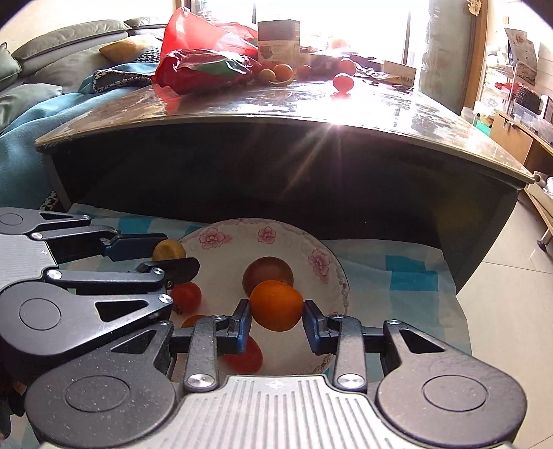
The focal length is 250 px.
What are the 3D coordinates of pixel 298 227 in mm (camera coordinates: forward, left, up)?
(276, -24, 18)

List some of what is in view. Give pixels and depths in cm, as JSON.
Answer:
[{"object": "orange", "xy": [277, 304], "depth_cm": 13.1}, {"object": "table", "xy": [346, 104], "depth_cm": 23.1}]

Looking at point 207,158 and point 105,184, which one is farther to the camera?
point 105,184

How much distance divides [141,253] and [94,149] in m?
0.188

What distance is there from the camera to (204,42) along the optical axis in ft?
1.307

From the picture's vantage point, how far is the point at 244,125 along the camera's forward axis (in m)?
0.195

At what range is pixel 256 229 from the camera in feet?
0.859

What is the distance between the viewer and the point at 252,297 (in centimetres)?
13.8

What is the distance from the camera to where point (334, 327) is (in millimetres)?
100

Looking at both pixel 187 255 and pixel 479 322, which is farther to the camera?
pixel 479 322

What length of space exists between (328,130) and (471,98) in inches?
102.39

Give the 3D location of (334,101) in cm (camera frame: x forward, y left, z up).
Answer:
(23.7, -6.2, 15.1)

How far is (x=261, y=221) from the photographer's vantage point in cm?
26.1

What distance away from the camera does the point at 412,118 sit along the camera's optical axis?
215mm

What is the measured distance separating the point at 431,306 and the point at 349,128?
0.591ft

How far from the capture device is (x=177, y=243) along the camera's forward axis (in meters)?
0.175

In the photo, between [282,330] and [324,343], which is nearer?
[324,343]

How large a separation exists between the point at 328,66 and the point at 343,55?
26.7cm
